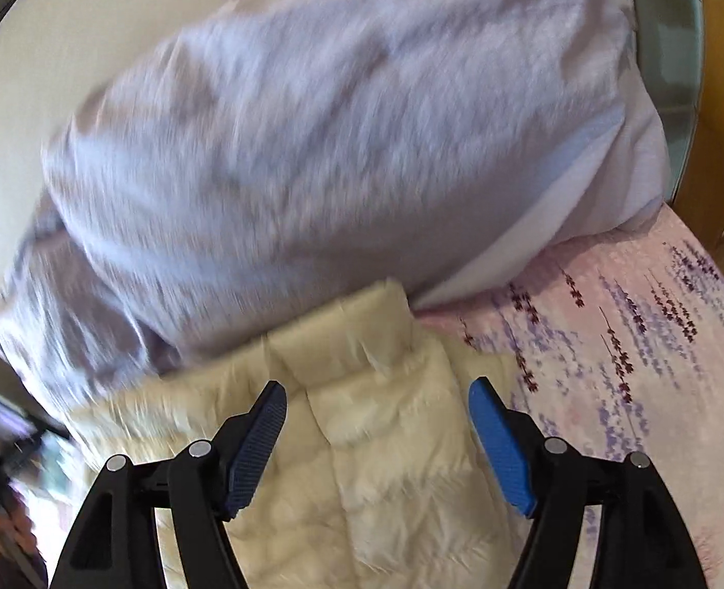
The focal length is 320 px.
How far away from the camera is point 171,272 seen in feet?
0.779

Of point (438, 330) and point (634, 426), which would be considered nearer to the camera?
point (634, 426)

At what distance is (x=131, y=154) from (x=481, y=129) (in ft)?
0.797

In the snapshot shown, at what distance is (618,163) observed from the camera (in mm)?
190

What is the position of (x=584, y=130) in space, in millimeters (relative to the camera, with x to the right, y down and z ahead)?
(167, -127, 171)

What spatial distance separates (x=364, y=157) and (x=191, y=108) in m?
0.121

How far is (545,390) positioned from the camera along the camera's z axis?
0.218m

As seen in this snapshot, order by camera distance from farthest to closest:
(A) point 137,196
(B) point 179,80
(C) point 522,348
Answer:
(C) point 522,348 → (A) point 137,196 → (B) point 179,80

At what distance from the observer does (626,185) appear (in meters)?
0.205

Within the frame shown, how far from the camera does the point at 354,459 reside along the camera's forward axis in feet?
0.695

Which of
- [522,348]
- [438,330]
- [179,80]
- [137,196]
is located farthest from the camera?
[438,330]

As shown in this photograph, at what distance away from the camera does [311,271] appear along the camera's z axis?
23.3 centimetres

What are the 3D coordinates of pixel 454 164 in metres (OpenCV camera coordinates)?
(0.057, -0.082, 0.181)

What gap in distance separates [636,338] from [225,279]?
0.361m

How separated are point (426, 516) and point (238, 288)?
0.731 feet

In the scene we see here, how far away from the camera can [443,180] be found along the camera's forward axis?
189 mm

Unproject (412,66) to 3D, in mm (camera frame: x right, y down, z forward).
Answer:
(27, -130, 143)

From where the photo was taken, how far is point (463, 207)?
214 millimetres

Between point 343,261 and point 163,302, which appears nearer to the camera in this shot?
point 343,261

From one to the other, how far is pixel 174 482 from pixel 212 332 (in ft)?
0.805

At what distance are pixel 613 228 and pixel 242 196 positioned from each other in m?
0.364

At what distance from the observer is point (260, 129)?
16.4cm

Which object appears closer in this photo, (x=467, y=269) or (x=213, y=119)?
(x=213, y=119)
